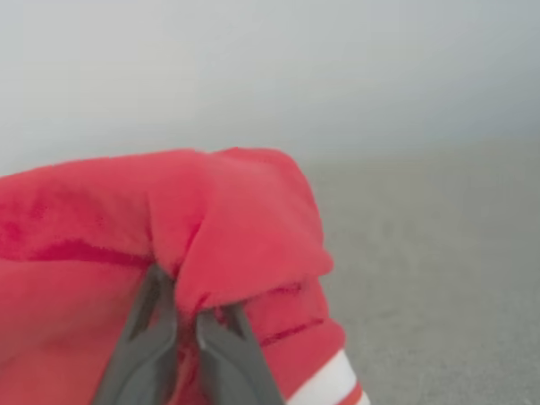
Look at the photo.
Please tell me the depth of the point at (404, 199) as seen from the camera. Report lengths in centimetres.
about 37.7 centimetres

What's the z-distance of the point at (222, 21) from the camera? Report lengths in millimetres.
about 403 millimetres

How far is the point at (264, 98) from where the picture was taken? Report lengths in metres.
about 0.493 metres

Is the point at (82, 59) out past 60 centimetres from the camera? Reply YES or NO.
NO

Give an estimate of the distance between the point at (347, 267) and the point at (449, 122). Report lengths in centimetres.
about 32.6 centimetres

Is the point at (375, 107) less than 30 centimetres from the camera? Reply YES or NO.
NO

